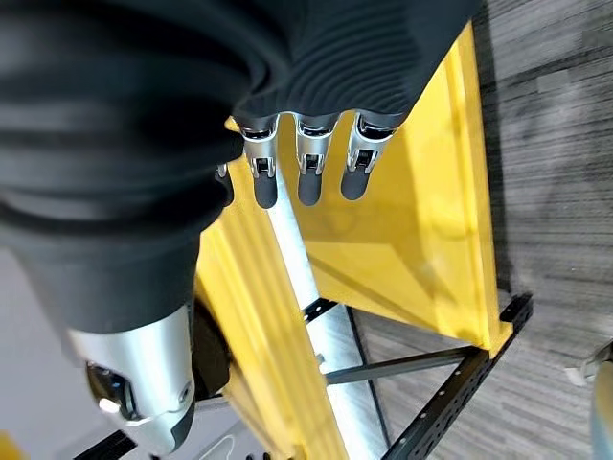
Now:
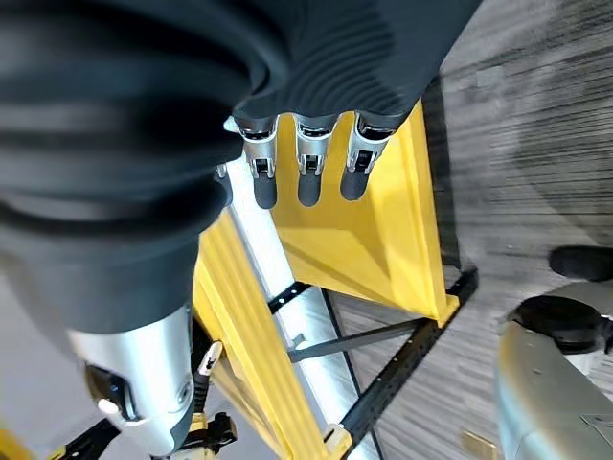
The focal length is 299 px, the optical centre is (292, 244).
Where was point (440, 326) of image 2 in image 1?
[491, 357]
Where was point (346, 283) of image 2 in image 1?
[377, 301]
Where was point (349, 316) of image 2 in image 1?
[376, 340]
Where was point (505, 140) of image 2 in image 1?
[571, 150]
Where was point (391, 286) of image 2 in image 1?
[432, 306]
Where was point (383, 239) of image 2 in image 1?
[428, 255]
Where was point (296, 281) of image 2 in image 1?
[320, 297]
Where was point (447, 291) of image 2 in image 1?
[500, 317]
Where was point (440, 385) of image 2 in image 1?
[479, 423]
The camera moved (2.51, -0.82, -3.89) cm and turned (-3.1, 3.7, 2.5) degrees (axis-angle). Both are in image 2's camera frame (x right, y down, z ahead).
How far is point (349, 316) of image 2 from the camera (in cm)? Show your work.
Match in image 1: (376, 340)
Lens distortion: small
With the camera's turn undone = (376, 340) rotated by (3.1, -3.7, -2.5) degrees = (358, 318)
Shift in x = 358 − 349 = 9 px, too small to triangulate
Depth by eye ≈ 103.5 cm
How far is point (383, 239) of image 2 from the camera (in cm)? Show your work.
Match in image 1: (428, 255)
Lens distortion: small
With the camera's turn undone = (428, 255) rotated by (3.1, -3.7, -2.5) degrees = (405, 233)
Shift in x = 405 − 383 = 22 px
Pixels from centre = 405 − 292 = 113 px
Depth = (focal length × move right − pixels from centre × move ahead) ÷ shift = (299 × 2.51 − 113 × (-3.89)) ÷ 22 = (750.49 − (-439.57)) ÷ 22 = 1190.06 ÷ 22 = 54.1 cm
